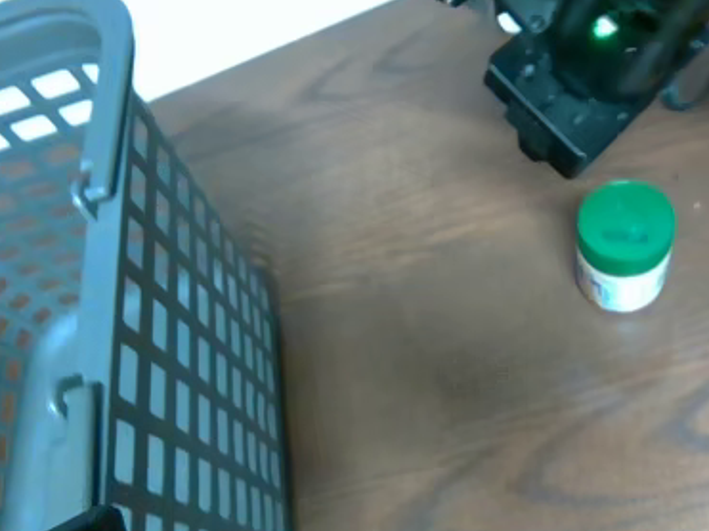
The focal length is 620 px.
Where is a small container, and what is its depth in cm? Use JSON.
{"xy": [627, 214], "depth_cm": 42.0}
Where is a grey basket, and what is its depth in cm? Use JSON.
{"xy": [109, 277], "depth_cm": 25.4}
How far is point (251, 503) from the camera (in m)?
0.378
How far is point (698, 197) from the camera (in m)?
0.518
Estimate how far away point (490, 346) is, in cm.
49.8
